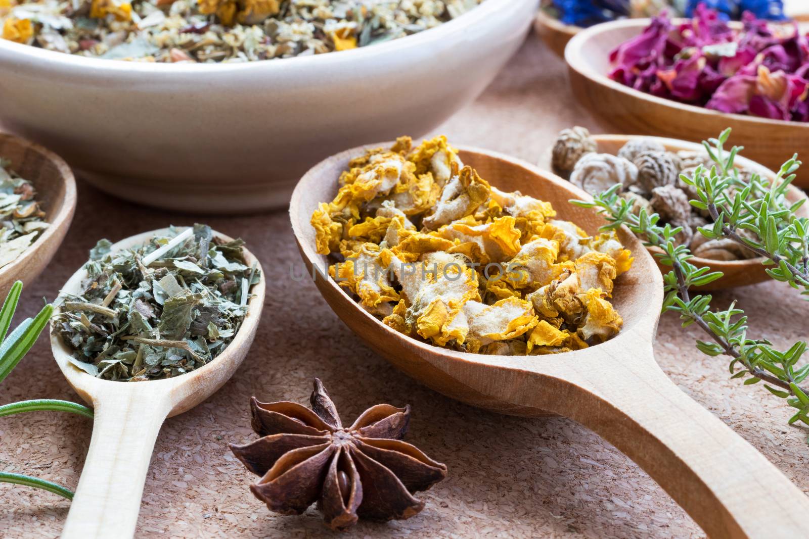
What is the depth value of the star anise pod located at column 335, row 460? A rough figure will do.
Around 15cm
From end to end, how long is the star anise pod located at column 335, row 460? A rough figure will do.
Around 3cm
